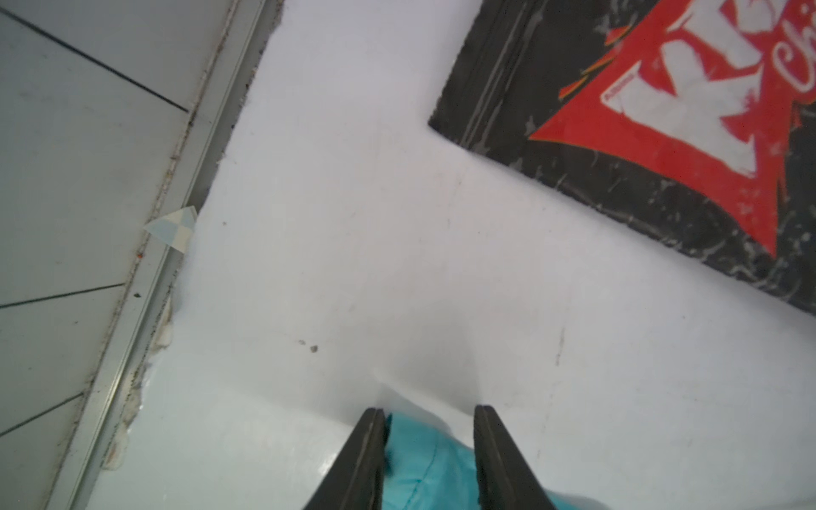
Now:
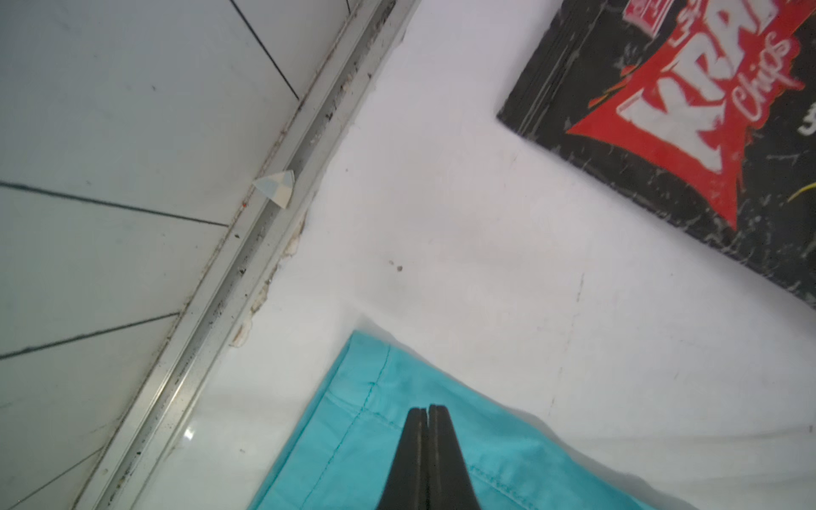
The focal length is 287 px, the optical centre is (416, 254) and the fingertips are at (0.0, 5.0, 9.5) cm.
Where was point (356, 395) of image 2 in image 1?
out of view
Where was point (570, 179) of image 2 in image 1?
[540, 202]
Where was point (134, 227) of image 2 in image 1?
out of view
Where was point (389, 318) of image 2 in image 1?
[304, 416]
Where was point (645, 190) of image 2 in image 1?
[645, 212]
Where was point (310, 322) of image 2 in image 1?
[202, 431]
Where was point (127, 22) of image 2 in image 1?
out of view
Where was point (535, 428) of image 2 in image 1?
out of view
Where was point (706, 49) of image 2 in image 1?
out of view
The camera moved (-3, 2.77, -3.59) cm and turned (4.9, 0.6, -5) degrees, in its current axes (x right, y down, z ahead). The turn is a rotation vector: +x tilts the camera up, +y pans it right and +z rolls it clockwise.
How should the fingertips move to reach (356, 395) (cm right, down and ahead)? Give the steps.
Same point in image 1: out of view, so can't triangulate
Depth ≈ 12.4 cm
Right of the camera ≈ -2.6 cm
Down from the camera ≈ 5.7 cm
From the fingertips = (right, down, depth) − fingertips = (-2.6, 5.7, 12.4) − (0.0, 5.0, 9.5) = (-2.6, 0.7, 2.9) cm
Would closing now pinch that exact spot? no
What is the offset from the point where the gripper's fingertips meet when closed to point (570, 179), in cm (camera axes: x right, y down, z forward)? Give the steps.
Same point in image 1: (540, 202)
Lens distortion: small
Without the rotation = (540, 202) rotated by (-4.9, -0.6, 5) degrees = (538, 238)
Parallax in y = 238 − 179 = 59 px
Pixels from centre = 238 − 254 = -16 px
Depth = (focal length × move down − pixels from centre × move ahead) / parallax = (287 × 2.77 − (-16) × (-3.59)) / 59 = (794.99 − 57.44) / 59 = 737.55 / 59 = 12.5 cm
Right of the camera ≈ 6.7 cm
Down from the camera ≈ -3.1 cm
From the fingertips = (right, down, depth) − fingertips = (6.7, -3.1, 12.5) − (0.0, 5.0, 9.5) = (6.7, -8.1, 3.0) cm
Would closing now pinch that exact spot? no
